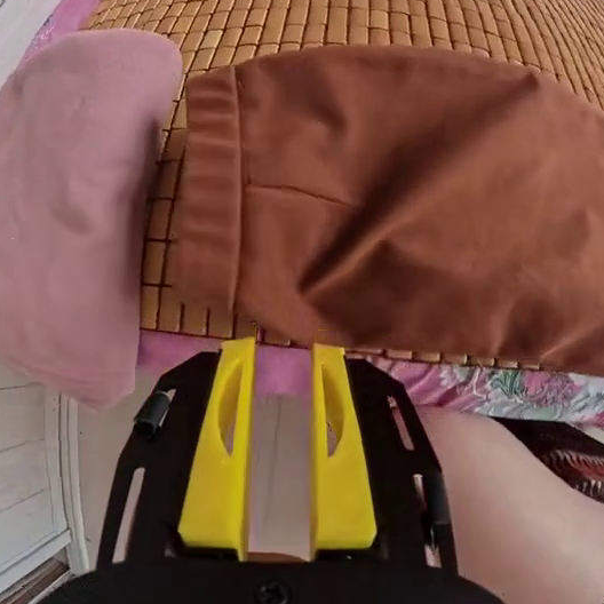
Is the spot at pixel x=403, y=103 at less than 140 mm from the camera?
no

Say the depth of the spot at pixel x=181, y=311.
about 310 mm

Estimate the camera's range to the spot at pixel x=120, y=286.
about 283 mm

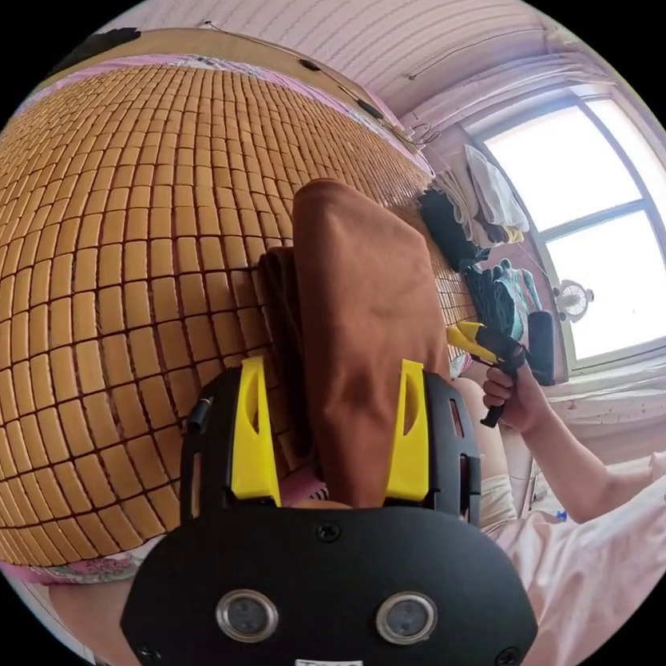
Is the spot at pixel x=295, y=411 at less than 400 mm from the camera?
yes

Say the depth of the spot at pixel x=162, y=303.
about 176 mm

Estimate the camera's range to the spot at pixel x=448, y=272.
about 681 mm

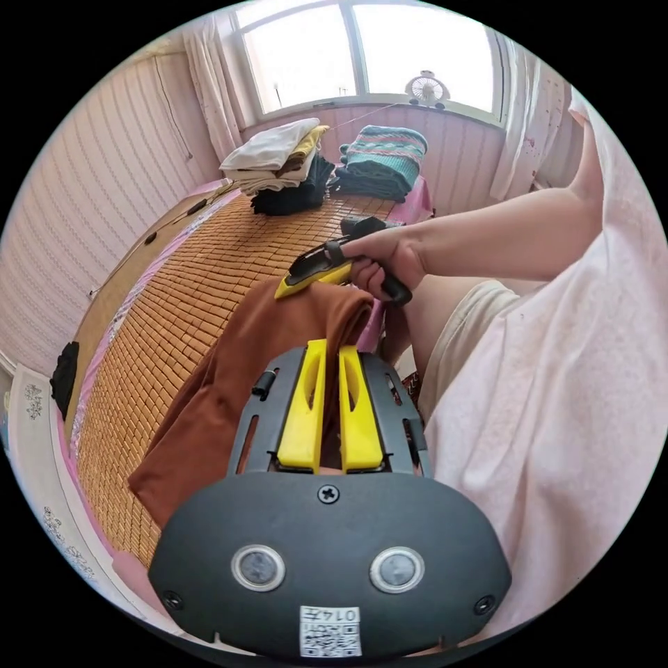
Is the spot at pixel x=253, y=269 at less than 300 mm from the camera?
no

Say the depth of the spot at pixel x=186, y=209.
about 1009 mm

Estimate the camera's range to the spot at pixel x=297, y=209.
about 654 mm

